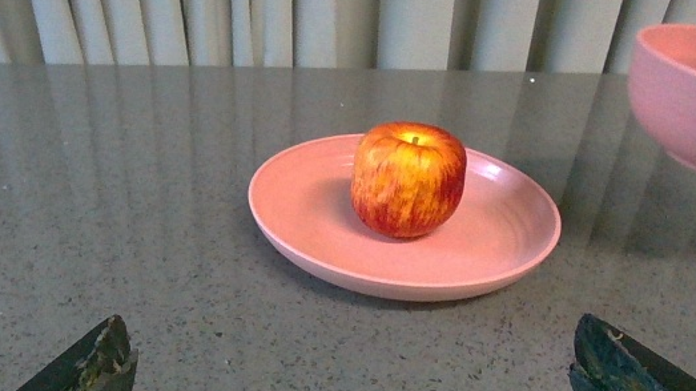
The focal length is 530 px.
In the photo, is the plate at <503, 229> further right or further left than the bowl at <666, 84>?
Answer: left
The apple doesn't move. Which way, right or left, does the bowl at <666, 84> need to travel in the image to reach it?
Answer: left
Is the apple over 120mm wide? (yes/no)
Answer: no
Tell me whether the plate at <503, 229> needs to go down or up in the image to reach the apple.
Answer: up
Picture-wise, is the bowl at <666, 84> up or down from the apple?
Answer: up
